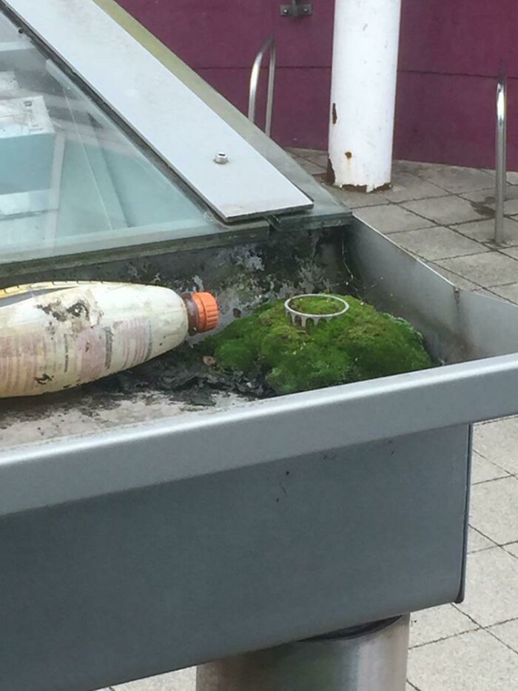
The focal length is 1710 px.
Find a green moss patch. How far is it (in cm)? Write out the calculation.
Location: (317, 346)
Edge pixels: (199, 346), (423, 346)
Size in the image = 423 - 199 = 224 px
Actual size ~ 15.9 cm
Depth = focal length * actual size / size in the image = 1710 * 15.9 / 224 = 121.4 cm
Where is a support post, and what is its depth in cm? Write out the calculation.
Location: (319, 663)
Edge pixels: (196, 680), (406, 652)
Size in the image = sqrt((406 - 196)**2 + (680 - 652)**2) = 212 px
Actual size ~ 15.3 cm
Depth = focal length * actual size / size in the image = 1710 * 15.3 / 212 = 123.4 cm
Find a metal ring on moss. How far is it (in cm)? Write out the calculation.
Location: (314, 316)
Edge pixels: (286, 311), (348, 306)
Size in the image = sqrt((348 - 286)**2 + (311 - 306)**2) = 62 px
Actual size ~ 4.5 cm
Depth = focal length * actual size / size in the image = 1710 * 4.5 / 62 = 124.1 cm
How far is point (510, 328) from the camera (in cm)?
112.7
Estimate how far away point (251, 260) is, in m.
1.316
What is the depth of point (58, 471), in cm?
97.0
